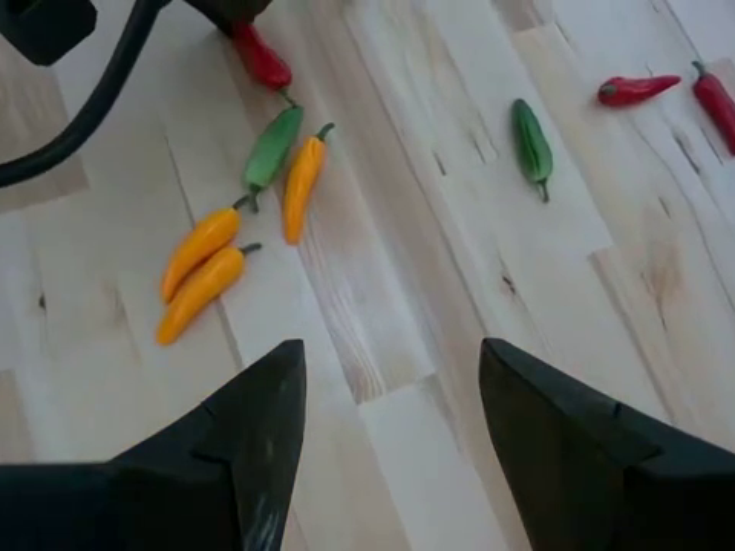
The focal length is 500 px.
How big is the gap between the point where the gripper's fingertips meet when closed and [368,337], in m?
0.139

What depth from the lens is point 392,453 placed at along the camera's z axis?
23.5 centimetres

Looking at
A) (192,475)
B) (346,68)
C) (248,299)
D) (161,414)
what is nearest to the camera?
(192,475)

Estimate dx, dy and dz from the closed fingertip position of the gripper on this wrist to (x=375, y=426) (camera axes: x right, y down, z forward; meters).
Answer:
(-0.002, 0.053, 0.128)

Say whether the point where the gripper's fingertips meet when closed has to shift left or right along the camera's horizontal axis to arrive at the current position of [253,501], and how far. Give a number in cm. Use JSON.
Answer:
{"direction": "left", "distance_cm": 2.1}

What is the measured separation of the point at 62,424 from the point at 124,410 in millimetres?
26

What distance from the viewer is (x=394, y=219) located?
0.879 feet

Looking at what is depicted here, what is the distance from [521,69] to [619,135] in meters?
0.073

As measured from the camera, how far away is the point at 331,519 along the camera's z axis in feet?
0.729

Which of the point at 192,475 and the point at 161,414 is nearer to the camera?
the point at 192,475

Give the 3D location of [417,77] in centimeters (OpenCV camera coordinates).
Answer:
(2.9, -11.7, 29.5)

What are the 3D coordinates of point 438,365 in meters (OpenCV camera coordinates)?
(0.035, 0.045, 0.251)

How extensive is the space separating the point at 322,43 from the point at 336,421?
0.695ft

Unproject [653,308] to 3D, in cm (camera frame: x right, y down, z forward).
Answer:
(16.0, 1.9, 28.5)

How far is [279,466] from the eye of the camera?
80 mm

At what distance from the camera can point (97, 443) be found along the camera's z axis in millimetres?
211

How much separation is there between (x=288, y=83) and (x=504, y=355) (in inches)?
8.97

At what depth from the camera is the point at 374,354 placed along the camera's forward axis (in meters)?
0.246

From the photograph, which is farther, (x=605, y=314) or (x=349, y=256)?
(x=605, y=314)

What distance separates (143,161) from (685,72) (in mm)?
346

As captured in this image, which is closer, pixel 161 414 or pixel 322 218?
pixel 161 414

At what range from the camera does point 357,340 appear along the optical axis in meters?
0.247

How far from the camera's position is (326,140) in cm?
27.3

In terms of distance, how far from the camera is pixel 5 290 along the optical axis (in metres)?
0.220

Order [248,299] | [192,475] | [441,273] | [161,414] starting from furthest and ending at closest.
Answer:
[441,273]
[248,299]
[161,414]
[192,475]

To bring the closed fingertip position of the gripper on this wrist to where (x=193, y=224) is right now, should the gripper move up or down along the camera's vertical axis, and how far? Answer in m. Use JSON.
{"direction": "up", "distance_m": 0.045}

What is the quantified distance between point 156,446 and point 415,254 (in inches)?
8.38
